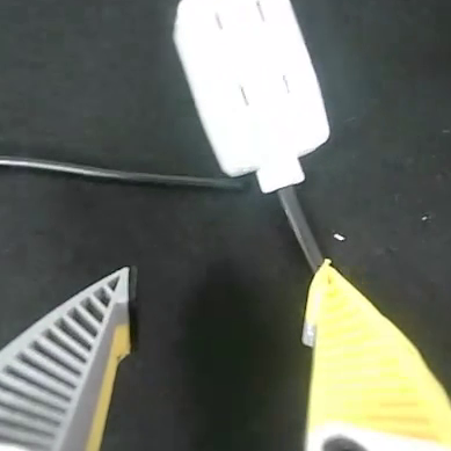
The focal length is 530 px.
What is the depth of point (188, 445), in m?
0.136
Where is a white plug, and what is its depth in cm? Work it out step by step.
Pixel: (244, 56)
Opposite edges: (196, 104), (312, 67)
Span in the image = sqrt((312 - 196)^2 + (104 - 67)^2) = 122 px
Real span ≈ 3.1 cm
Distance from the camera = focal length * real span / span in the image = 530 * 3.1 / 122 = 13.5 cm
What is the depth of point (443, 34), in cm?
16.1
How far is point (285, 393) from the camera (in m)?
0.139
